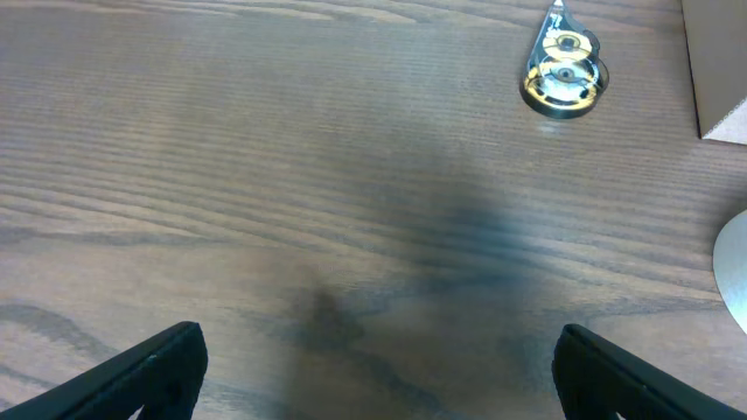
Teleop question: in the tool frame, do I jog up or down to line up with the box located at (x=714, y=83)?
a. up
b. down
a.
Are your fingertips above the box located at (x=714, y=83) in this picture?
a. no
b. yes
a.
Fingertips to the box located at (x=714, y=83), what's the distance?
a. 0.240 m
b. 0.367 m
a.
